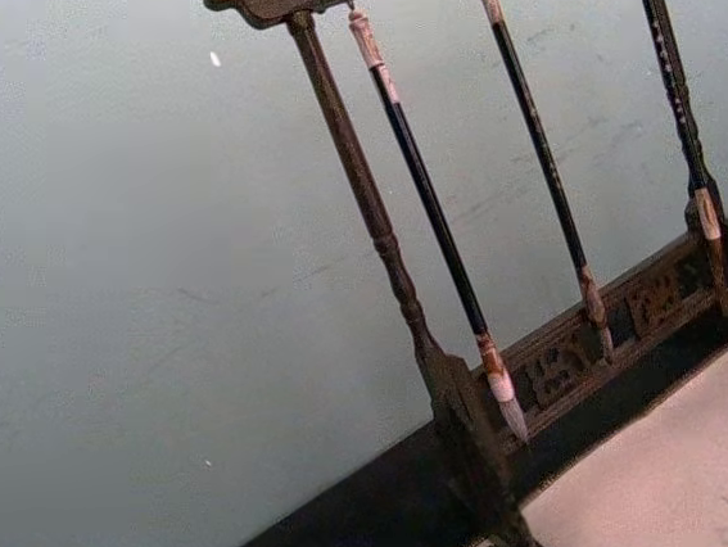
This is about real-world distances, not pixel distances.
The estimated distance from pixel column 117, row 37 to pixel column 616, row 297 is 371 mm.
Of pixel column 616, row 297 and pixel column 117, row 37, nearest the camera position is pixel column 616, row 297.
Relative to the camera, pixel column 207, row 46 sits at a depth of 369 mm.
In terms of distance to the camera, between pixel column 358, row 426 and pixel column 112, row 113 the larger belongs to pixel column 358, row 426.
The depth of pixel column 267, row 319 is 393 mm.
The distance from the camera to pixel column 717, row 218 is 312 mm.
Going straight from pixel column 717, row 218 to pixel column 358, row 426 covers 300 mm.
